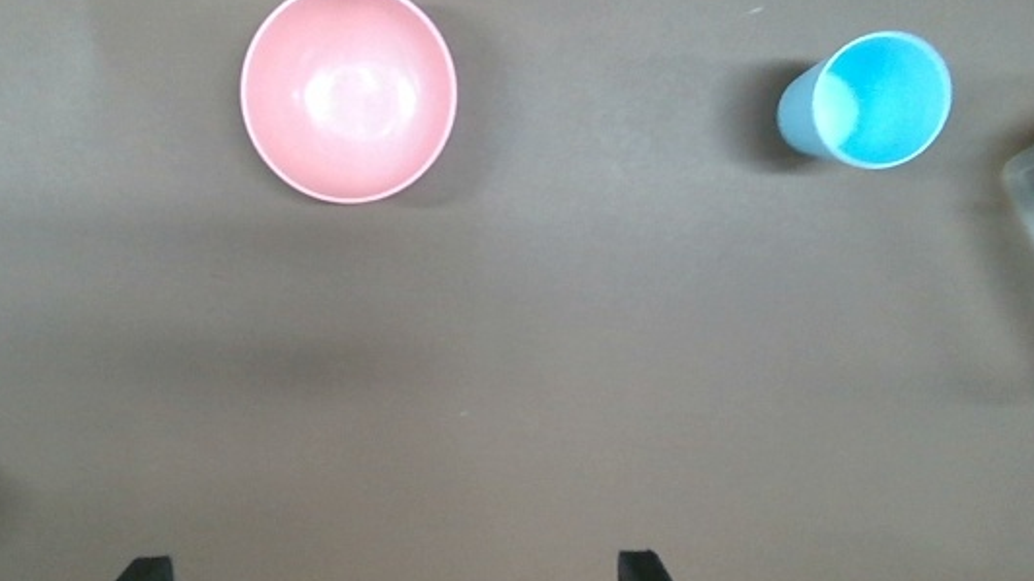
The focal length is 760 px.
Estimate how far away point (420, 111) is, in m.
0.49
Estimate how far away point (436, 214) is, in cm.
52.6
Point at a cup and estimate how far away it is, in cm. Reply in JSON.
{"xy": [869, 105], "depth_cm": 48.7}
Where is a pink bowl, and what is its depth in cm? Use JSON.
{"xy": [348, 70], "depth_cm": 49.7}
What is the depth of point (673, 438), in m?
0.54
